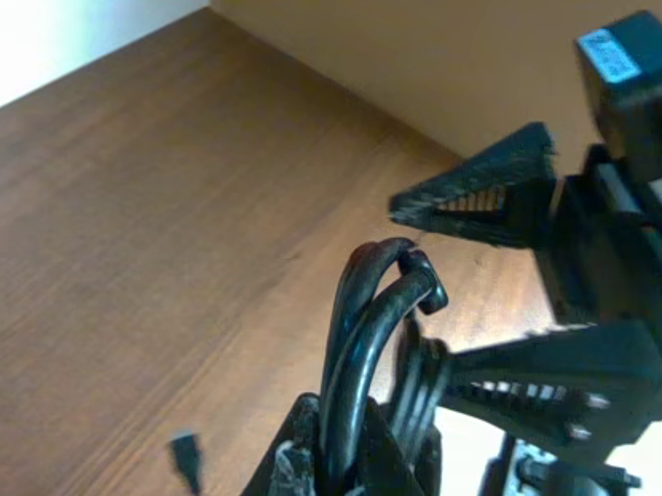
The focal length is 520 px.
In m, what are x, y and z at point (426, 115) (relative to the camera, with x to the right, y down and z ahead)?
(0.165, -0.228, 0.884)

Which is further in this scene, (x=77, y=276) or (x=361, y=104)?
(x=361, y=104)

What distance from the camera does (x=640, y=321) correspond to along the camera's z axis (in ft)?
0.516

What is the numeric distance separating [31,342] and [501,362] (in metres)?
0.482

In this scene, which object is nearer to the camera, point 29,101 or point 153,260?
point 153,260

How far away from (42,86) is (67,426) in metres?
0.472

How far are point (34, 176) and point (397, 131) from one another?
549mm

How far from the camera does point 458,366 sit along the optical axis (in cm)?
17.4

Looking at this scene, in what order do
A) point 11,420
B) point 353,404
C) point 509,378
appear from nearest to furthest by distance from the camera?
point 353,404
point 509,378
point 11,420

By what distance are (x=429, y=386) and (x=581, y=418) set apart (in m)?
0.055

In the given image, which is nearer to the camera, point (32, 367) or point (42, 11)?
point (32, 367)

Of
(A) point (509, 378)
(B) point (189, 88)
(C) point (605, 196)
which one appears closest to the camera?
(A) point (509, 378)

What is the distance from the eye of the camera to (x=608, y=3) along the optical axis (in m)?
0.667

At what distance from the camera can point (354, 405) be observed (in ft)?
0.260

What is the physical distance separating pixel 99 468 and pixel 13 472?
0.215 ft

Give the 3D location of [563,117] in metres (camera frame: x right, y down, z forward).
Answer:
(0.358, -0.201, 0.780)

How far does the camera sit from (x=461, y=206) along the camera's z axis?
0.250 m

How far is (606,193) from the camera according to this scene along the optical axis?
0.206 metres

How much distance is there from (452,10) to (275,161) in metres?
0.351

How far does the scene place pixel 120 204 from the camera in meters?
0.628

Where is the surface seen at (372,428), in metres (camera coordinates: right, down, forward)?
(0.006, 0.028, 0.079)

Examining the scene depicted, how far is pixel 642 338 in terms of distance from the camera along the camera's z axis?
154 mm

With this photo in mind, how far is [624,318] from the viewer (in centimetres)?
17.0
